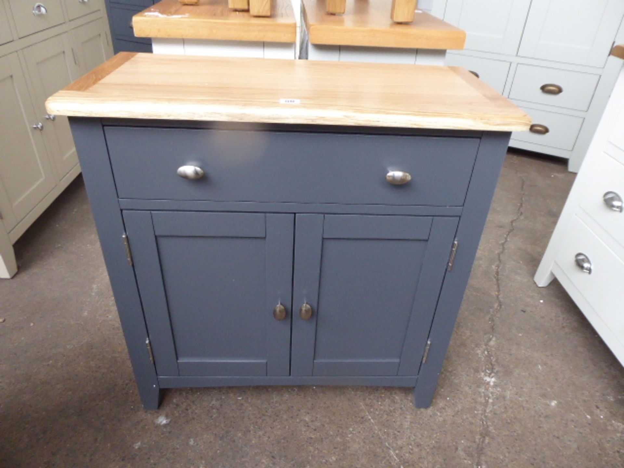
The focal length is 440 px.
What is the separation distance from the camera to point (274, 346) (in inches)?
42.6

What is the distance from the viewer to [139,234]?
2.90 feet

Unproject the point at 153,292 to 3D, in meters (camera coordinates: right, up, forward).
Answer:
(-0.35, -0.13, 0.97)

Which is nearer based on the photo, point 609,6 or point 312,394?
point 312,394

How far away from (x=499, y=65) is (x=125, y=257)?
2408mm

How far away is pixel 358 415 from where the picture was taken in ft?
3.94

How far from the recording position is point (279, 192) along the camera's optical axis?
848 millimetres

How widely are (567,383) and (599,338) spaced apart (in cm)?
29

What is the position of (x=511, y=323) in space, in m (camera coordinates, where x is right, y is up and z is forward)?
(0.70, -0.32, 1.54)

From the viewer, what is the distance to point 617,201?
4.26 ft

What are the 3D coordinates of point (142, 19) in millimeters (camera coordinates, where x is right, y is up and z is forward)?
(-415, 526, 1076)

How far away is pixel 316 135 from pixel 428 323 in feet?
1.79

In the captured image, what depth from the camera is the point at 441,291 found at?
1002mm

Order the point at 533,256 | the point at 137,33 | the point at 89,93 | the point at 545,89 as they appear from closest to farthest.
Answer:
1. the point at 89,93
2. the point at 137,33
3. the point at 533,256
4. the point at 545,89

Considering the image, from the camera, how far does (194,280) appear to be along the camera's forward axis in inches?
38.2

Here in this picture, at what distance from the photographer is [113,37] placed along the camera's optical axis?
284cm

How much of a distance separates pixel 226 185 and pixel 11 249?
1.20 m

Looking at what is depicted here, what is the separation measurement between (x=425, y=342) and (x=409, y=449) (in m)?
0.29

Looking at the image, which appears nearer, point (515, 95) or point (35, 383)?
point (35, 383)

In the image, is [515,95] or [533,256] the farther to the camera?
[515,95]

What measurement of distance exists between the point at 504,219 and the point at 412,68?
1262 mm

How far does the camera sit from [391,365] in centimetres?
113

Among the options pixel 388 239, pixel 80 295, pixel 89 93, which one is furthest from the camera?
pixel 80 295
